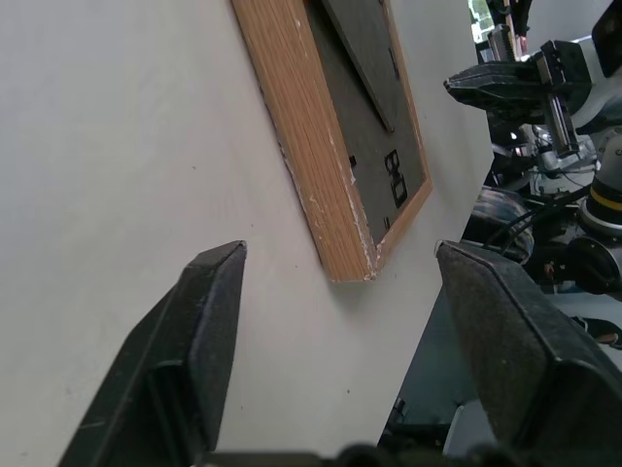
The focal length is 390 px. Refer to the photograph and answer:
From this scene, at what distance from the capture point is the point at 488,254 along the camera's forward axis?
0.086m

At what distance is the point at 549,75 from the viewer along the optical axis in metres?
0.251

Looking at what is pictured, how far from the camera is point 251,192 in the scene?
15.1cm

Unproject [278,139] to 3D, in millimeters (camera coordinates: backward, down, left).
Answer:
(-170, -42, 14)

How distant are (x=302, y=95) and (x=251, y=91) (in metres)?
0.021

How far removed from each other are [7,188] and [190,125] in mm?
58

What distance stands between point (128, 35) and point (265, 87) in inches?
2.38

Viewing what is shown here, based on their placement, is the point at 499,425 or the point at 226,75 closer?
the point at 499,425

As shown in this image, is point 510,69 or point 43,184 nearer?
point 43,184

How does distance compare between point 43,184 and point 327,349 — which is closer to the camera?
point 43,184

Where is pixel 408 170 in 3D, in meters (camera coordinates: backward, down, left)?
(-0.253, -0.043, -0.065)

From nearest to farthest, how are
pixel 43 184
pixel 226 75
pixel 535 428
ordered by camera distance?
1. pixel 535 428
2. pixel 43 184
3. pixel 226 75

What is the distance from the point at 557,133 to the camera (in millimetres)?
255

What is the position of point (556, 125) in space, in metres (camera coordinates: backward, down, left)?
(-0.256, -0.074, -0.166)

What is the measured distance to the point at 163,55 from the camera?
0.123 meters

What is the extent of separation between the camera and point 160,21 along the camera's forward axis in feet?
0.406

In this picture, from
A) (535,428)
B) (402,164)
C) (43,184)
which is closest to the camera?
(535,428)

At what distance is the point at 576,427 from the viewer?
61 millimetres

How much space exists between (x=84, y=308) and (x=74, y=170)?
3.5 centimetres

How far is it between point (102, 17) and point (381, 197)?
5.67 inches

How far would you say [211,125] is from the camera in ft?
0.449

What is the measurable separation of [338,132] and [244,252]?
0.284 ft

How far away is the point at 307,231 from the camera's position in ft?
0.592
